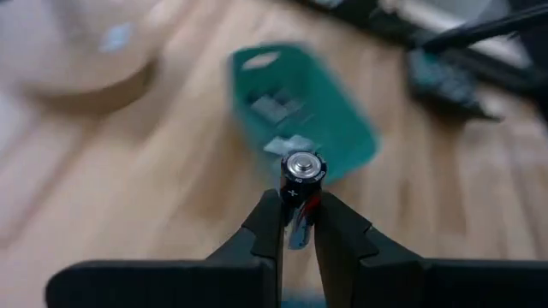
camera to the copper-and-black battery @ (303,163) distance pls
[metres] Format: JSON
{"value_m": 0.089}
In the real world, how wide is the copper-and-black battery @ (303,163)? [metres] Format: JSON
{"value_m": 0.013}
